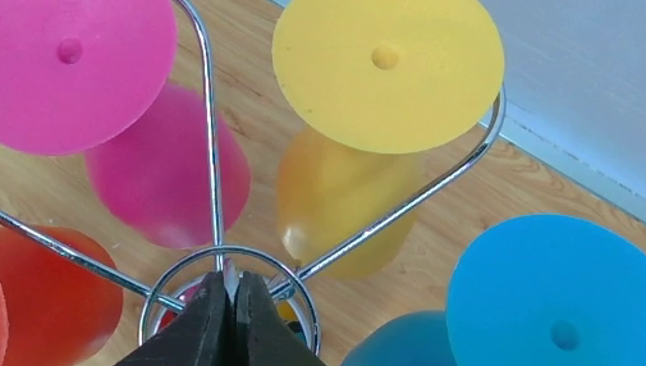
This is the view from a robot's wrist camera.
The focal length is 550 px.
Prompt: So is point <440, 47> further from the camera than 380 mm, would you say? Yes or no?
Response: No

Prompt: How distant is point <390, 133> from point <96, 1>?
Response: That's roughly 106 mm.

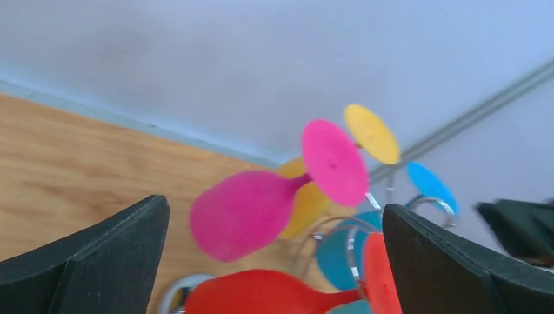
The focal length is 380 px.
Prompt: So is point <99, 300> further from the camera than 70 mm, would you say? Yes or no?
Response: Yes

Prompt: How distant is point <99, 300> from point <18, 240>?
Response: That's roughly 403 mm.

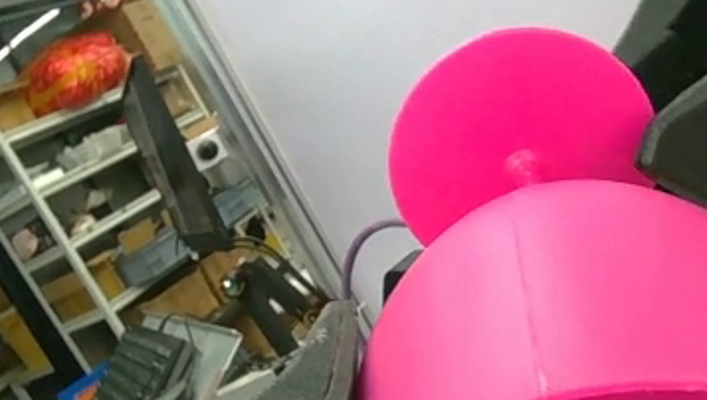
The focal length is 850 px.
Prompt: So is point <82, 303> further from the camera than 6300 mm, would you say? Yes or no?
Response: No

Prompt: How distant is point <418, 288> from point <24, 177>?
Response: That's roughly 4594 mm.

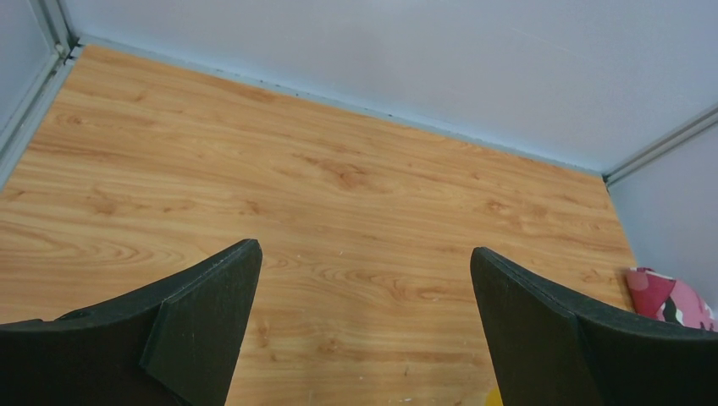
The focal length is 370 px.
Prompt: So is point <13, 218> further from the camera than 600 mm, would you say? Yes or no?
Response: No

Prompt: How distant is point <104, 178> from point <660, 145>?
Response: That's roughly 1083 mm.

